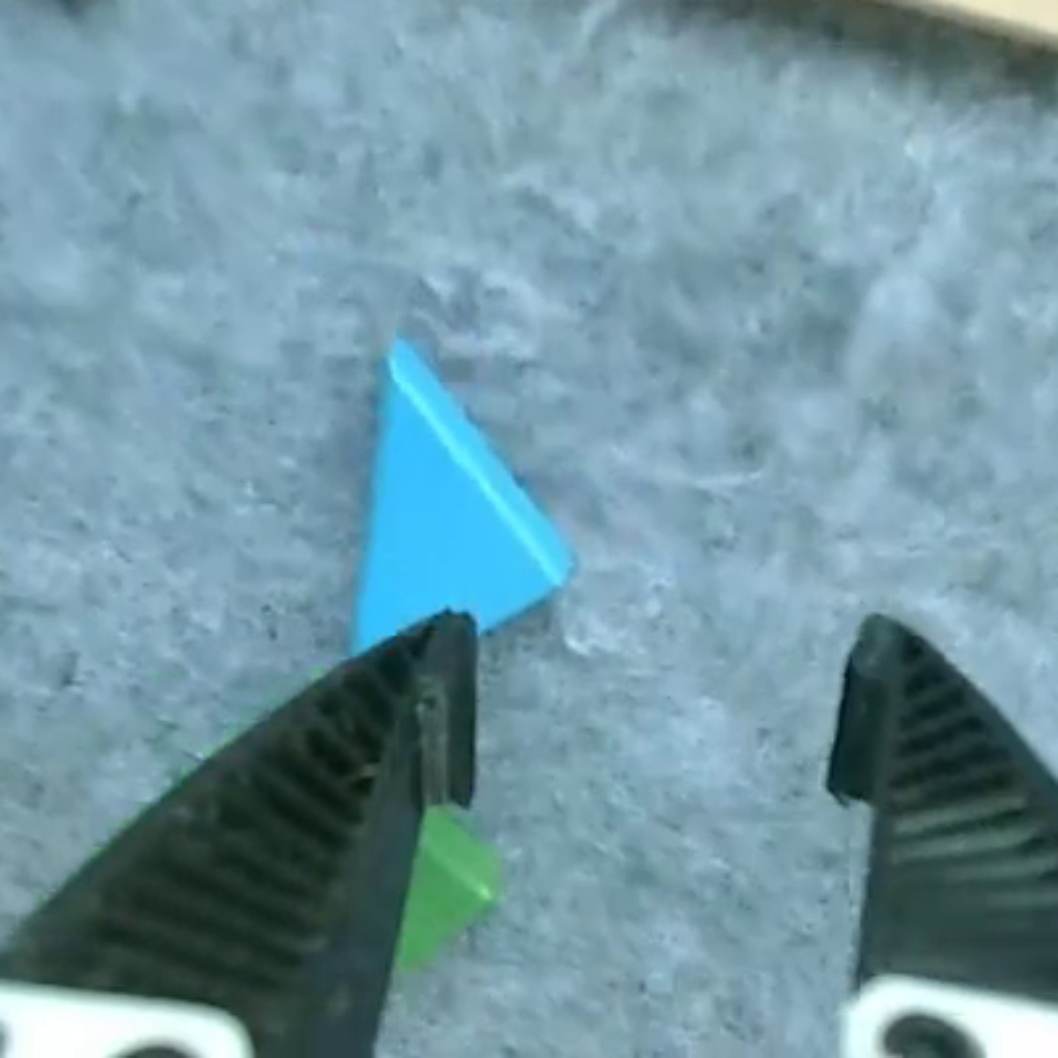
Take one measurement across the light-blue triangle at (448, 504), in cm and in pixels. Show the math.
True size ≈ 2.0 cm
Edge pixels: (372, 495), (545, 516)
Apparent size = √((545 − 372)² + (516 − 495)²) = 174 px
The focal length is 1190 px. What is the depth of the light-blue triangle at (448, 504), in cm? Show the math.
Depth = focal length × true size ÷ apparent size = 1190 × 2.0 ÷ 174 = 13.7 cm
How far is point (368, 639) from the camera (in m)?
0.146
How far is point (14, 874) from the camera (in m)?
0.165
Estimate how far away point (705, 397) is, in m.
0.139
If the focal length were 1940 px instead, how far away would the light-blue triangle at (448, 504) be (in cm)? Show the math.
Depth = focal length × true size ÷ apparent size = 1940 × 2.0 ÷ 174 = 22.3 cm
